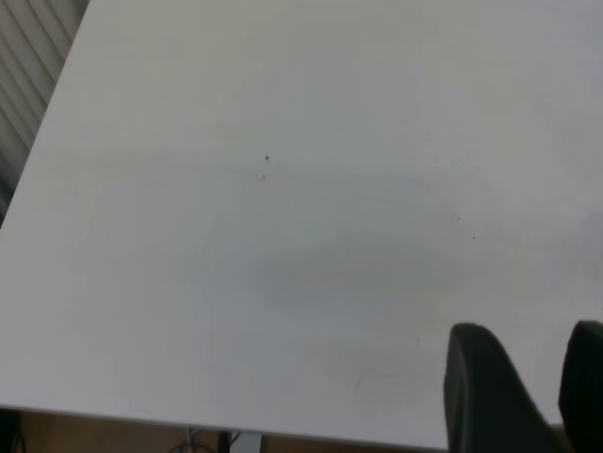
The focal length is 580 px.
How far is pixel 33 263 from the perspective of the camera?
46.4 cm

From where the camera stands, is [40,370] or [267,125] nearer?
[40,370]

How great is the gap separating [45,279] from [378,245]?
264mm

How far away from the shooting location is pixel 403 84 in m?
0.54

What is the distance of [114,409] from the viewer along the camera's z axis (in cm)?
41.3

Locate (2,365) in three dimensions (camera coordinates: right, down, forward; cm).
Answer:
(-22.5, 9.7, 42.9)

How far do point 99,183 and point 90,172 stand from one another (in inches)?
0.57

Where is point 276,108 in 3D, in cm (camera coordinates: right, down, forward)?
(-2.9, -11.4, 52.7)

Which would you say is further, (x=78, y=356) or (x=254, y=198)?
(x=254, y=198)

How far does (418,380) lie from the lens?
0.41 m

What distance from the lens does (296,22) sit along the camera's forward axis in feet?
1.88

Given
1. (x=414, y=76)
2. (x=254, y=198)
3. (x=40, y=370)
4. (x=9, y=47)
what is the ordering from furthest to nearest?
(x=9, y=47)
(x=414, y=76)
(x=254, y=198)
(x=40, y=370)

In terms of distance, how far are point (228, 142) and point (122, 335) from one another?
187 millimetres

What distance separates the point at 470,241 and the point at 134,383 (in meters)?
0.28

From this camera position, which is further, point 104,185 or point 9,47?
point 9,47

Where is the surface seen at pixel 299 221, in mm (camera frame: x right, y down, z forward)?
(-7, -10, 475)

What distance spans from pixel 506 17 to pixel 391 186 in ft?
0.74

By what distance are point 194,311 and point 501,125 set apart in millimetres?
308

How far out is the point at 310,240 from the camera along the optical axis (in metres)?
0.47

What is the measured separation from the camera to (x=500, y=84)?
53.2 centimetres

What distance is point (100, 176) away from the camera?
0.50 meters

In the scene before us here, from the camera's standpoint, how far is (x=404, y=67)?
54.4 cm

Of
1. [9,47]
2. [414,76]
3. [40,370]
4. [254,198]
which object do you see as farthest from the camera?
[9,47]
